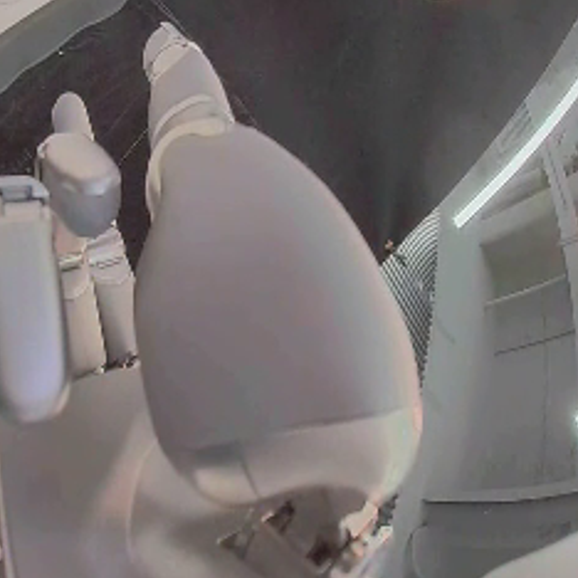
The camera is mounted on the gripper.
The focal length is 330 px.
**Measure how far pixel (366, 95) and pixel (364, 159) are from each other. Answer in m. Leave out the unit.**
0.183

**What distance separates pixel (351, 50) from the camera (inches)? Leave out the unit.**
37.1

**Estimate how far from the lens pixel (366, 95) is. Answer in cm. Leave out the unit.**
102.3

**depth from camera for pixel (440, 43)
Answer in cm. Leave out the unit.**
95.1

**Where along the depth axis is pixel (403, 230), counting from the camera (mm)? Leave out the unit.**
1346

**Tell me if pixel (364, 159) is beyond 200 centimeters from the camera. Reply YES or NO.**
NO.

